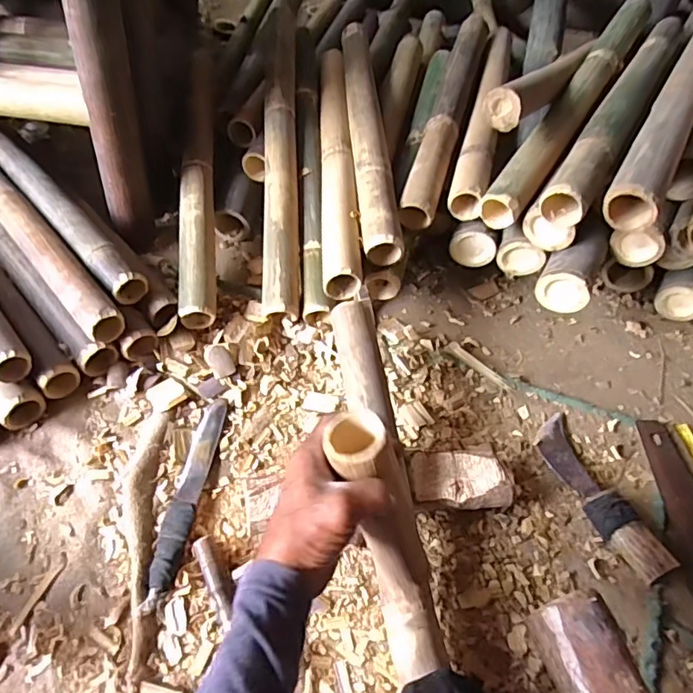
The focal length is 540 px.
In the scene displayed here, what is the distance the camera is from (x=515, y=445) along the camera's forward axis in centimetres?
75.1

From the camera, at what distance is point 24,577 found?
62.8 cm

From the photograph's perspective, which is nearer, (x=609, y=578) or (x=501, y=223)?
(x=609, y=578)

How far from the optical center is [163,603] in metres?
0.610

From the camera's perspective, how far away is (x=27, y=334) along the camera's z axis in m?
0.774

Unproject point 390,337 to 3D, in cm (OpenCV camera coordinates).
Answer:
(7.0, -1.4, 84.9)

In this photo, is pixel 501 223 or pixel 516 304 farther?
pixel 516 304

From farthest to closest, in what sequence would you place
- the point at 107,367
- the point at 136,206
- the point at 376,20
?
the point at 376,20 > the point at 136,206 > the point at 107,367

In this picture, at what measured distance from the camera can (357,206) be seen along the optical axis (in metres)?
0.822

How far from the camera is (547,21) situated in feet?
3.767

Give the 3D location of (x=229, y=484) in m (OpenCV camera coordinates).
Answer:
(-0.153, 0.181, 0.705)

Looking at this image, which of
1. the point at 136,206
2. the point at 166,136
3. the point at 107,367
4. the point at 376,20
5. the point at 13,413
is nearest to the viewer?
the point at 13,413

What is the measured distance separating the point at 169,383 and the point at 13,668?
0.369m

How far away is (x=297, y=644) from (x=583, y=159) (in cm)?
66.8

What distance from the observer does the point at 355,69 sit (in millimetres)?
1007

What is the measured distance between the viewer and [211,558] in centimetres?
62.6

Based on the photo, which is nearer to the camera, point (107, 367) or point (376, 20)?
point (107, 367)

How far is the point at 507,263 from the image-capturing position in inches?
33.64

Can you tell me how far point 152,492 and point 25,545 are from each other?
0.506 ft

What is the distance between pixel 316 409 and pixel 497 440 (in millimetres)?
259

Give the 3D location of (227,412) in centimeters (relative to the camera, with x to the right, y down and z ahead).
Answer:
(-16.7, 9.3, 75.8)

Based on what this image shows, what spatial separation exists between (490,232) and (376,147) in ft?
0.749

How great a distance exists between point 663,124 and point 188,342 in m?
0.727
